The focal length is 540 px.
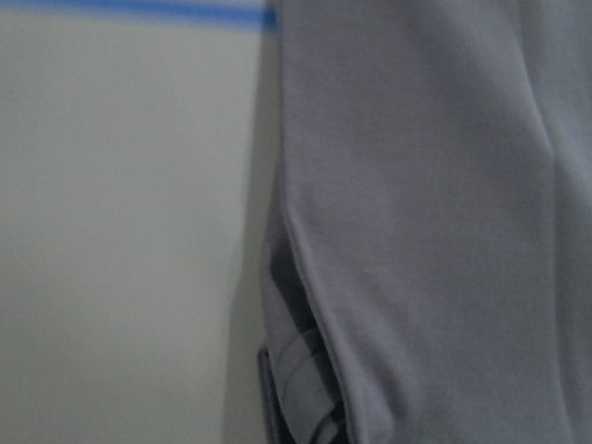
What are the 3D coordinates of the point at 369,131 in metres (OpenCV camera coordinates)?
(0.028, -0.034, 0.203)

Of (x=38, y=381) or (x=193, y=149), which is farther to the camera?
(x=193, y=149)

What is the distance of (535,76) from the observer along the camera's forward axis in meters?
0.22

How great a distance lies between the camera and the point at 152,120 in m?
0.19

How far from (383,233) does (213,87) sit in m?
0.08

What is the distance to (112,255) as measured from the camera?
0.17m

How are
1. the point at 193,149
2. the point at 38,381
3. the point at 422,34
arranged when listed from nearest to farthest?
the point at 38,381
the point at 193,149
the point at 422,34

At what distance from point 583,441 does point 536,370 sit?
0.03 meters

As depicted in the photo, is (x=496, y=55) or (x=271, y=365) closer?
(x=271, y=365)

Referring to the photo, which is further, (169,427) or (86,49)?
(86,49)

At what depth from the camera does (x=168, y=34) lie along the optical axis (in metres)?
0.19

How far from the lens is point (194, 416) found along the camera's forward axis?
0.17 metres

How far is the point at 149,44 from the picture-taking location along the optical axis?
0.19 m

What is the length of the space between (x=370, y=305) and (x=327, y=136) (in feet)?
0.21

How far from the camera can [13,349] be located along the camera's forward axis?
164 mm

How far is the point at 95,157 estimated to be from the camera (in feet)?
0.59

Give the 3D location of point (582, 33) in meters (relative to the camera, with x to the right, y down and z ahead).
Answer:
(0.121, -0.080, 0.225)

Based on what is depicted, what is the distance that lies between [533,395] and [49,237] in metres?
0.17

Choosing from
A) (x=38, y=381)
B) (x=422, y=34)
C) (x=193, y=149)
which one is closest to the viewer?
(x=38, y=381)

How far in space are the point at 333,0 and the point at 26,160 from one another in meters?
0.13

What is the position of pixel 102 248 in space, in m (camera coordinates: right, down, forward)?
(-0.062, 0.008, 0.174)

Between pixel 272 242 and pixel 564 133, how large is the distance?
125mm

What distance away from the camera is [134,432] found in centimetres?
16.4
